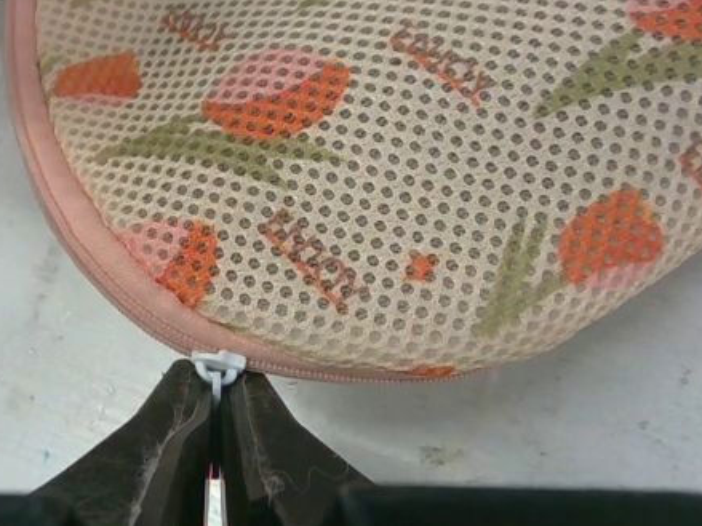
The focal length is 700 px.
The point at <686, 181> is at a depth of 14.1cm.
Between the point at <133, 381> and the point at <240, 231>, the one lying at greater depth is the point at <133, 381>.
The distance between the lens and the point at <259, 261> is 13.0cm.
